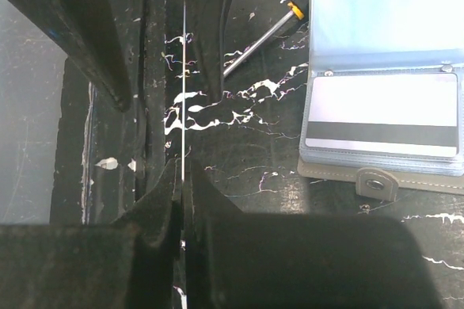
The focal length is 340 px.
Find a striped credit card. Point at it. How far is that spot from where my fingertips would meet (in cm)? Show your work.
Where the fingertips would meet: pixel (184, 166), depth: about 14.9 cm
Striped credit card: pixel (382, 114), depth: about 22.1 cm
Forward = object depth - fingertip depth = 22.1 - 14.9 = 7.2 cm
Right of the fingertips: about 12.7 cm
Down from the fingertips: about -2.4 cm
Distance = sqrt(forward^2 + right^2 + down^2) = sqrt(7.2^2 + 12.7^2 + (-2.4)^2) = 14.8 cm
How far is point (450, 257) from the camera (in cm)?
19.8
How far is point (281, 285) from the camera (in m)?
0.03
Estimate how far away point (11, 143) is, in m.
0.46
